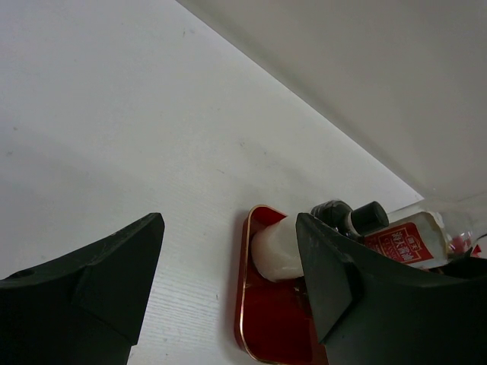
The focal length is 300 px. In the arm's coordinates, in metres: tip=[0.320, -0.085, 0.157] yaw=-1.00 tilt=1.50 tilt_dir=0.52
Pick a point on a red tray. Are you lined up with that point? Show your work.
Red tray: at (275, 327)
Where the gripper would land if lowered vertically: (124, 284)
Error right in the picture: about 0.167 m
Error up in the picture: about -0.017 m
Picture right, in the arm's axes = (cos(yaw), sin(yaw)) = (cos(-1.00), sin(-1.00)) = (0.540, -0.841)
Picture up, in the arm's axes = (-sin(yaw), cos(yaw)) = (0.841, 0.540)
Move = error right * picture right + error up * picture up = 0.167 * (0.540, -0.841) + (-0.017) * (0.841, 0.540) = (0.076, -0.150) m
Goal = tip + move = (0.320, -0.085) + (0.076, -0.150) = (0.396, -0.235) m
Distance to move = sqrt(0.076^2 + (-0.150)^2) = 0.168 m
Lined up (within 0.02 m)? 0.168 >= 0.02, so no
